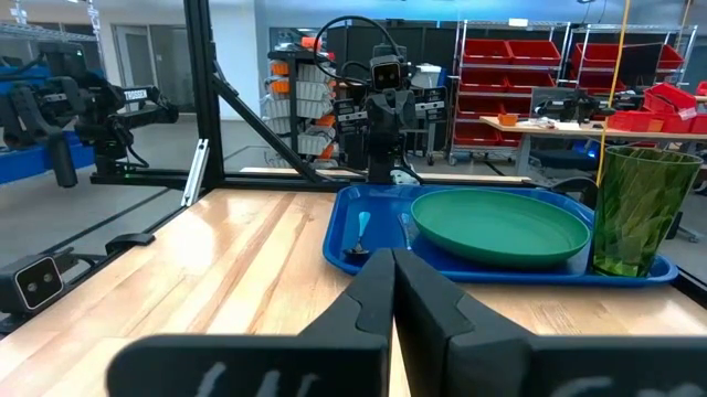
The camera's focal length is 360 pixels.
- By how much does the camera's distance to point (114, 102) exceed its distance to point (105, 294)?
- 303 millimetres
- Estimate depth: point (209, 281).
- 417 millimetres
- Camera-to-point (549, 173) range?
- 3026 millimetres
- How far away from the viewer does point (567, 256) sit?
- 424 millimetres
- Can you see whether point (293, 266) or point (463, 42) is farther from the camera?
- point (463, 42)
